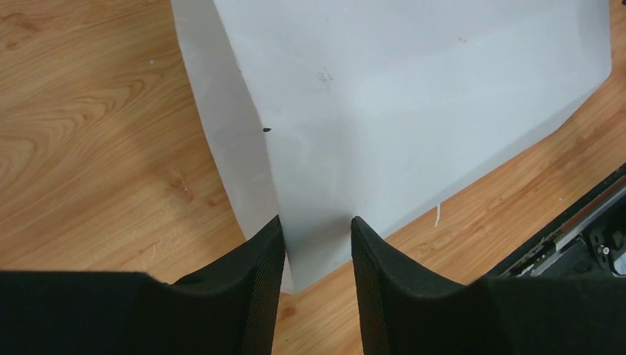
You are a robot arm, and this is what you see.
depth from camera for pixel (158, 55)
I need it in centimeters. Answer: 28.9 centimeters.
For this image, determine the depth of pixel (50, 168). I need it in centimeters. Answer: Around 27.0 centimeters.
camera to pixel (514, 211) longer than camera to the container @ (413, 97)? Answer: Yes.
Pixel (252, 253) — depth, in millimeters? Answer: Depth: 96 millimeters.
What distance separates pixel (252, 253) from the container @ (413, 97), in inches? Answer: 3.8 inches
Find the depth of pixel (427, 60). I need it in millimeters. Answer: Its depth is about 144 millimeters.
